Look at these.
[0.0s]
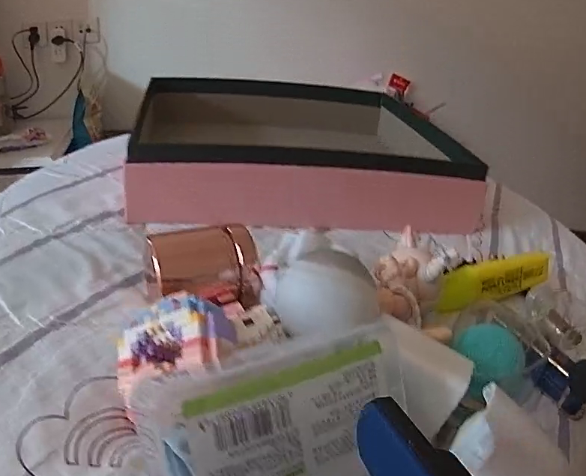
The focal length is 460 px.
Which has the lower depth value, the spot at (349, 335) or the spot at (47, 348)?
The spot at (349, 335)
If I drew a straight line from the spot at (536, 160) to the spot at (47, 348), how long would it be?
216.1 centimetres
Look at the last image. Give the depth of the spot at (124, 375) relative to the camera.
16.8 centimetres
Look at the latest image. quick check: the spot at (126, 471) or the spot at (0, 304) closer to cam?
The spot at (126, 471)
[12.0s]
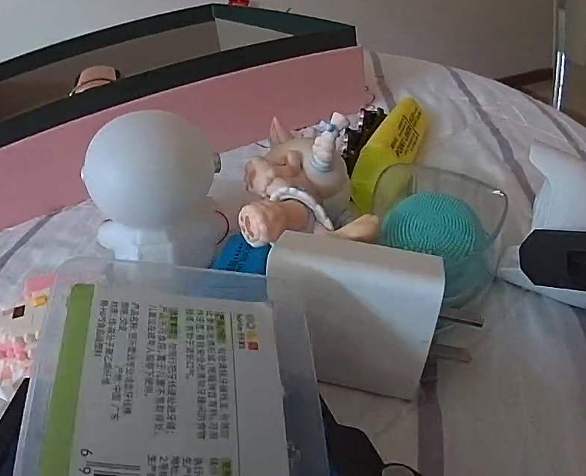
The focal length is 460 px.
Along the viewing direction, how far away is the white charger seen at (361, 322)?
12.3 centimetres
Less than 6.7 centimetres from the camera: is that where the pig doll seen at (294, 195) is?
No
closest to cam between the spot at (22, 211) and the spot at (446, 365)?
The spot at (446, 365)
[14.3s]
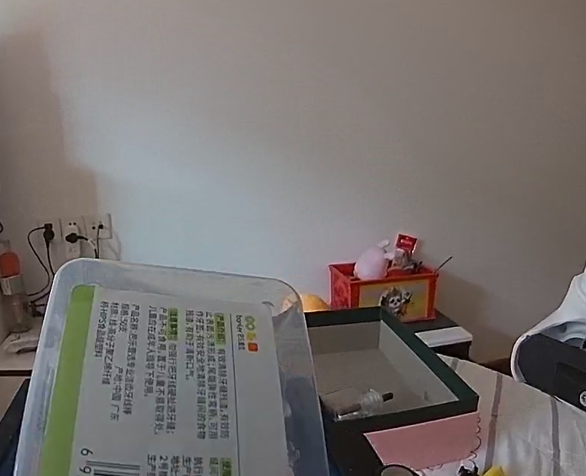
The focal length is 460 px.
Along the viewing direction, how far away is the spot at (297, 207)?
154.5 centimetres
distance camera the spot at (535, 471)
31.1 centimetres
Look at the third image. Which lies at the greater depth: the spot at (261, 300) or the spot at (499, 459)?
The spot at (499, 459)
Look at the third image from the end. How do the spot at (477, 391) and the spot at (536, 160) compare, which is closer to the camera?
The spot at (477, 391)
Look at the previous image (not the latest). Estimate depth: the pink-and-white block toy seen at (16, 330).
12.3 centimetres
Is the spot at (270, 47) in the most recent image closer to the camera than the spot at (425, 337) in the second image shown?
No
